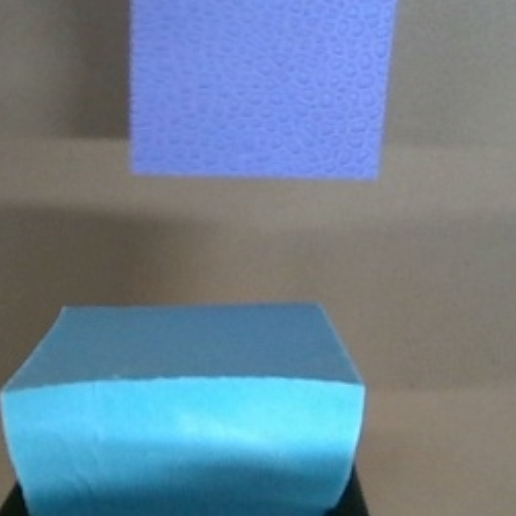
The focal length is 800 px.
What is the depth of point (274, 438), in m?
0.13
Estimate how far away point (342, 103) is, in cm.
18.2
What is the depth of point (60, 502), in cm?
13.0
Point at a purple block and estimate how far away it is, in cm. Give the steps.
Position in the image: (266, 46)
Edge pixels: (128, 43), (391, 53)
Size in pixels = sqrt((391 - 128)^2 + (53 - 43)^2) = 263 px
Real size ≈ 5.9 cm
Depth = focal length * real size / size in pixels = 800 * 5.9 / 263 = 17.9 cm
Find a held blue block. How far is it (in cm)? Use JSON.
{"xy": [181, 500], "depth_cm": 13.2}
